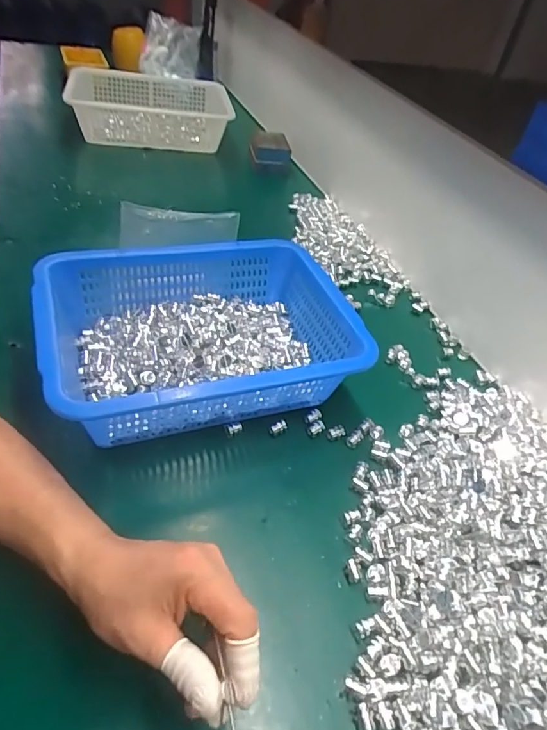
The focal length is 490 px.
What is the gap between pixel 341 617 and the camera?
0.387m

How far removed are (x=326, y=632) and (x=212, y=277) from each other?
1.270 ft

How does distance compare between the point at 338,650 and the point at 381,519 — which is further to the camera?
the point at 381,519

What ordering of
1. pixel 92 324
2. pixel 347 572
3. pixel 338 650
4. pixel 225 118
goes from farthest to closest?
pixel 225 118, pixel 92 324, pixel 347 572, pixel 338 650

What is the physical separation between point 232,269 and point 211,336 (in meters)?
0.109

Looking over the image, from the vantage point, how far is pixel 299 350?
562 mm

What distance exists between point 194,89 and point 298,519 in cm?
96.1

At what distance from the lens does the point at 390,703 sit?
34.0 cm

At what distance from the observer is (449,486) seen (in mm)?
466

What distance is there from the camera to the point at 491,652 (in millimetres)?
351

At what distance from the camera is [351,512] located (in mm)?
445

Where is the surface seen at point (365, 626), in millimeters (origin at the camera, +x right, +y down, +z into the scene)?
(70, 199, 377)

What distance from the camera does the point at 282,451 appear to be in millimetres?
491

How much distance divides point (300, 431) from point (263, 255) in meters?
0.221

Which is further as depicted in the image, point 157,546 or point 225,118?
point 225,118

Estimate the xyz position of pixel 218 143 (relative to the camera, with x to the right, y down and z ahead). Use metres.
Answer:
(-0.112, -0.450, 0.990)

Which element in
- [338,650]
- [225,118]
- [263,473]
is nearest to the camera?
[338,650]

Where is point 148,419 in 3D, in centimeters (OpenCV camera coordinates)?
(-11.0, 4.8, 43.8)

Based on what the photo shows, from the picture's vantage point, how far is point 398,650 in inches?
14.35

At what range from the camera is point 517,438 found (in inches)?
19.56

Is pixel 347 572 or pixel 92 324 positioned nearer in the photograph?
pixel 347 572

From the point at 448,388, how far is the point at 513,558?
231mm

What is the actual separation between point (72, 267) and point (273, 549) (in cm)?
34.3
